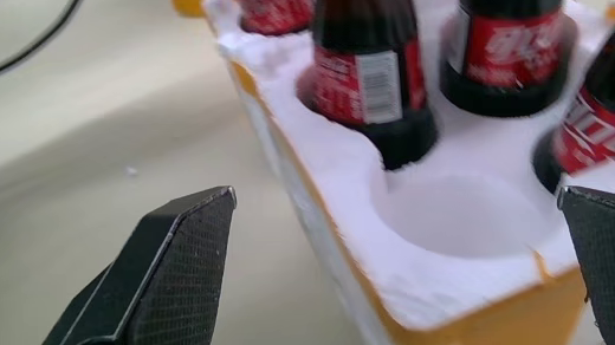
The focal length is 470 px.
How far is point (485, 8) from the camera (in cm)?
19.8
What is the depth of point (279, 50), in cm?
22.9
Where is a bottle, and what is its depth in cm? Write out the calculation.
Position in the image: (503, 71)
Endpoints: (459, 4), (562, 4)
Apparent size = 562 − 459 = 103 px
True size ≈ 4.2 cm
Depth = focal length × true size ÷ apparent size = 470 × 4.2 ÷ 103 = 19.2 cm
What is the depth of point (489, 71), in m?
0.213
